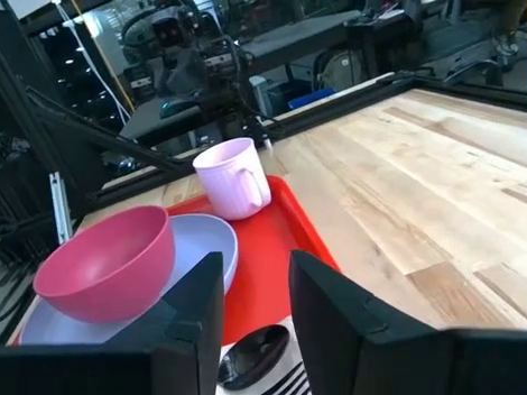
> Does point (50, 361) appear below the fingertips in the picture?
Yes
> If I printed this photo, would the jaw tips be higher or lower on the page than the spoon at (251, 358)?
Higher
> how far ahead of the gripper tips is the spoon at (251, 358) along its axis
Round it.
Around 0.11m
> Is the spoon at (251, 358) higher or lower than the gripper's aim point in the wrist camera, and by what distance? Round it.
Down: 0.14m
